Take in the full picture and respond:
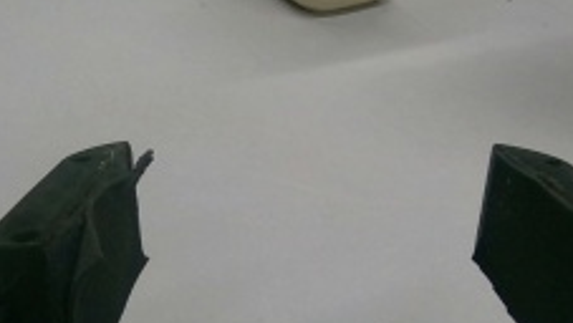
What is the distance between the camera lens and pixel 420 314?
18.7 cm

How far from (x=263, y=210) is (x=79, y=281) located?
14.0cm

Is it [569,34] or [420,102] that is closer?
[420,102]

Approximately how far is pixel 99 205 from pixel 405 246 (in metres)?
0.148

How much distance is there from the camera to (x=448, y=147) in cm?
26.4

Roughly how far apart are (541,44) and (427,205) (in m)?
0.192

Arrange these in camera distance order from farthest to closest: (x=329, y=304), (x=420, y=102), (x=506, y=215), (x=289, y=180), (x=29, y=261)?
(x=420, y=102), (x=289, y=180), (x=329, y=304), (x=506, y=215), (x=29, y=261)

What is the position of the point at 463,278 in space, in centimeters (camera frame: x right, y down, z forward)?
(6.6, 4.4, 20.2)

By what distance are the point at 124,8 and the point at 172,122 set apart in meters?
0.112

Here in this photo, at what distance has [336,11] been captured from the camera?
1.177ft

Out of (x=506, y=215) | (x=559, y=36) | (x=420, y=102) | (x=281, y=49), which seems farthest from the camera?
(x=559, y=36)

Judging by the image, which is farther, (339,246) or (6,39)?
(6,39)

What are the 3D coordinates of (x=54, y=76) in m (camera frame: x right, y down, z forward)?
(-0.111, -0.040, 0.266)

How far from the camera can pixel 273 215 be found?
215 millimetres

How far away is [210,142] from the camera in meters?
0.244

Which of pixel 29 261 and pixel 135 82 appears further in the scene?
pixel 135 82

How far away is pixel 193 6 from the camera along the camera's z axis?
1.114 ft

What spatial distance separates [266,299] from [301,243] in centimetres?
3.0

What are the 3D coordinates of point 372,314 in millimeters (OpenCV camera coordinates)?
(29, 53, 185)

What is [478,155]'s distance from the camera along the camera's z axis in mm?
262

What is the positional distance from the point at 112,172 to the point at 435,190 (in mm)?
172

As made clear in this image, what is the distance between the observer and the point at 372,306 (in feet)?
0.613

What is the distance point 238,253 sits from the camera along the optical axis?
0.198 m
